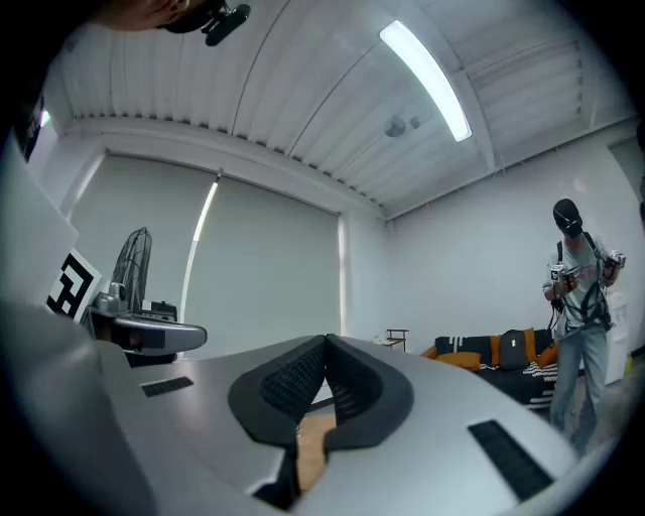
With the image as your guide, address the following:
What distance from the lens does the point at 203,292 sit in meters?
1.22

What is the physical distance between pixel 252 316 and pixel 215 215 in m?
1.19

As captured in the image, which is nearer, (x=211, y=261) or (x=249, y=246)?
(x=211, y=261)

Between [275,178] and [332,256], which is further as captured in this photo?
[332,256]

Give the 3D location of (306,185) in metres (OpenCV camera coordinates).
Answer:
(-0.259, -1.045, 2.047)

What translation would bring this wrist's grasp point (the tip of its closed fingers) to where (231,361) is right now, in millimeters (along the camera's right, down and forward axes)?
(-46, 5, -39)

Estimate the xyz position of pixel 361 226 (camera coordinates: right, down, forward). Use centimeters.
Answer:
(61.4, -54.8, 249.1)

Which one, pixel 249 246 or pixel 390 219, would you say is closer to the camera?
pixel 249 246

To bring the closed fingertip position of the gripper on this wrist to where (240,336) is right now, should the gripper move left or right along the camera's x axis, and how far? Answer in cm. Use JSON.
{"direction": "left", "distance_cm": 84.6}

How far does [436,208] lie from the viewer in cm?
224.1

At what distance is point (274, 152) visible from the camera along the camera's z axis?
169.6 cm

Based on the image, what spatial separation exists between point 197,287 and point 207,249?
0.40 meters

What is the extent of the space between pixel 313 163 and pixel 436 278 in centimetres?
257.5

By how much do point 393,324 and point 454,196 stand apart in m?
2.46

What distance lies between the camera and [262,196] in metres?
1.83

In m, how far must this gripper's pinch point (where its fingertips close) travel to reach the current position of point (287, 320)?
1.73

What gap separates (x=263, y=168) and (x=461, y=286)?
126.58 inches

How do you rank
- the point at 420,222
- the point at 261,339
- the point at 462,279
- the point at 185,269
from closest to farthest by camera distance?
the point at 185,269
the point at 261,339
the point at 462,279
the point at 420,222

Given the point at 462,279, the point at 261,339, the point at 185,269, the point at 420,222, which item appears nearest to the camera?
the point at 185,269

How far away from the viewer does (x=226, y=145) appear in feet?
4.43

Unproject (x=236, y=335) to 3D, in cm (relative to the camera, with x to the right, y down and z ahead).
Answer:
(-88.5, 76.5, 129.9)

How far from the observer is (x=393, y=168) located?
1968mm

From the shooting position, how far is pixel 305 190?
2.06 metres

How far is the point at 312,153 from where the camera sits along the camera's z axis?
5.836ft

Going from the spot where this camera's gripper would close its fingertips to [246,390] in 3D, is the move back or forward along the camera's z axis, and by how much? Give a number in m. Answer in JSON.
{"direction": "back", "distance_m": 0.055}

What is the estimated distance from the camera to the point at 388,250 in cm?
284.3

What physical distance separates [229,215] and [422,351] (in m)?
3.40
